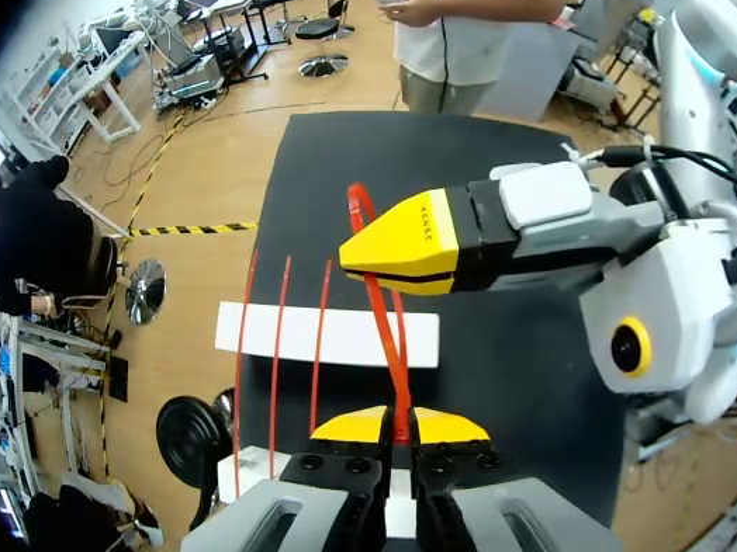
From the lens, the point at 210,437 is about 723mm away.
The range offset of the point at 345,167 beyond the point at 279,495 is 493mm.
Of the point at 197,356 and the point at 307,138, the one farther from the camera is the point at 197,356.
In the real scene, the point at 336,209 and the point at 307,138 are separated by 202mm, point to point.
